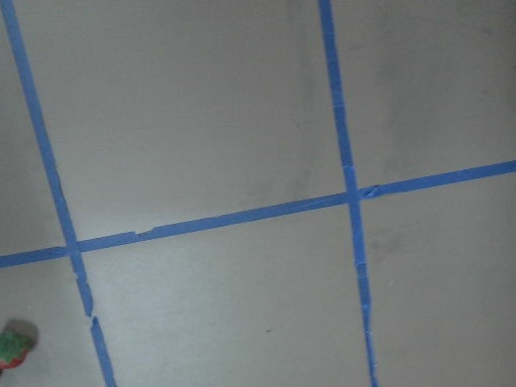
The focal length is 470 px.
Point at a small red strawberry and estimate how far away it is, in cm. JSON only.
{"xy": [8, 348], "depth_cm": 39.1}
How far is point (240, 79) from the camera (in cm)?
37.8
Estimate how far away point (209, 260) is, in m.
0.411
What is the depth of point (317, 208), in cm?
40.7
